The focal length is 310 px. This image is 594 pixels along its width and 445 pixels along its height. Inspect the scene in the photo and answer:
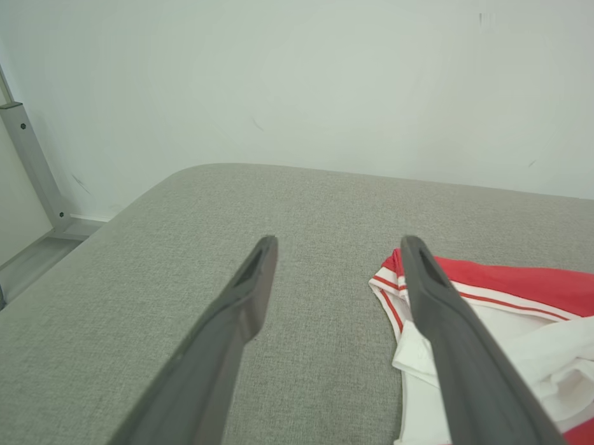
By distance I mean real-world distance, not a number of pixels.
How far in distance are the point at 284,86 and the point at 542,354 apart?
55.5 centimetres

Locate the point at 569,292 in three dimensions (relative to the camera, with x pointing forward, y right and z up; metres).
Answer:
(0.226, 0.223, -0.059)

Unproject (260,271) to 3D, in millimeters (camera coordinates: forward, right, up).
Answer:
(90, -10, -14)

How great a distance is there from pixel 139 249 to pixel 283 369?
0.196m

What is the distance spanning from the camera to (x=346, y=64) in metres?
0.535

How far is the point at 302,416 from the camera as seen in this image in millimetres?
187

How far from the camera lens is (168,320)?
246 millimetres

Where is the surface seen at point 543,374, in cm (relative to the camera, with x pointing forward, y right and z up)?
(16.8, 14.8, -9.3)

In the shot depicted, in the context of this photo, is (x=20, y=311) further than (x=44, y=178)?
No

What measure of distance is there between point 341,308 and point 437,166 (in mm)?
472

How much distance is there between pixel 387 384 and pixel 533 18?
1.966 ft

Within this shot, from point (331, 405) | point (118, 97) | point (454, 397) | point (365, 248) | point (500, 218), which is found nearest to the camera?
point (454, 397)

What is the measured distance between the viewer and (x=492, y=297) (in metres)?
0.226

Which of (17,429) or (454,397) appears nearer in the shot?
(454,397)

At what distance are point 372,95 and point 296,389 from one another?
512 millimetres

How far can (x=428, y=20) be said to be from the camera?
47.5 centimetres

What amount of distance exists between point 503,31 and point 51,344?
693mm

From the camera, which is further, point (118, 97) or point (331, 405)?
point (118, 97)

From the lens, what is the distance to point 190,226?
348 millimetres

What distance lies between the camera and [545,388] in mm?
166

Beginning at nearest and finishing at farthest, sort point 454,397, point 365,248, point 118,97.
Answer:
point 454,397, point 365,248, point 118,97

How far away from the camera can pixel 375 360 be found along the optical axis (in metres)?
0.207

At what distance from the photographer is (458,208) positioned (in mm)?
364
